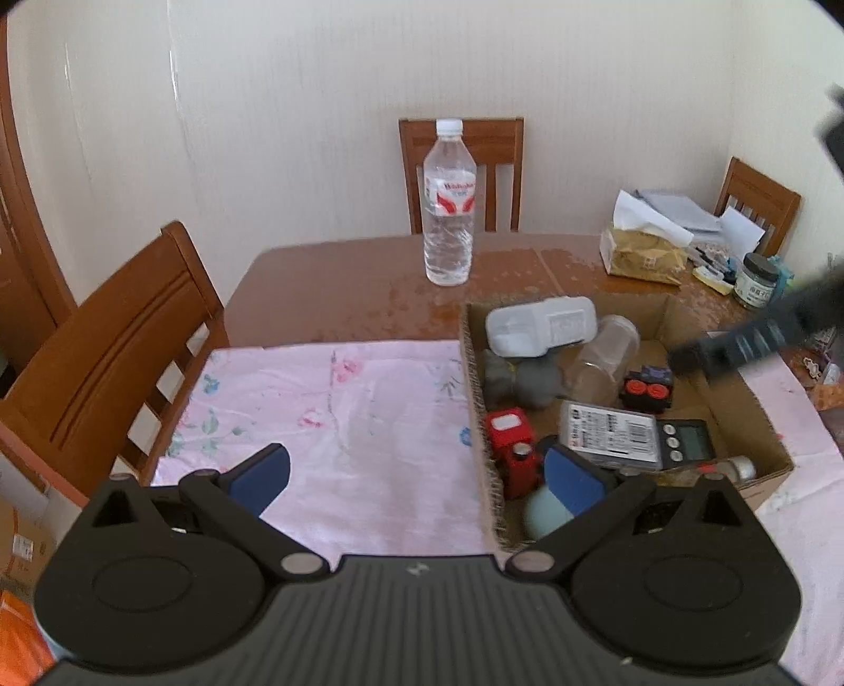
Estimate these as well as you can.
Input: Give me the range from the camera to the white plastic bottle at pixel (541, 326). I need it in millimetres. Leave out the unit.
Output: 297
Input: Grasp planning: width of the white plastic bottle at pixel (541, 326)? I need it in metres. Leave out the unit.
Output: 0.042
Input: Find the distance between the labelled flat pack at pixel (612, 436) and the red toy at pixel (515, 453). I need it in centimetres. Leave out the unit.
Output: 9.5
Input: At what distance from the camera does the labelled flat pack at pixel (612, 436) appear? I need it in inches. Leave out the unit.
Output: 10.9
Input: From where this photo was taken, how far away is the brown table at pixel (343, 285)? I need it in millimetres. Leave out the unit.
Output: 547
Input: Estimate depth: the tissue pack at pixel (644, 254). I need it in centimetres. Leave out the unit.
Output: 50.6
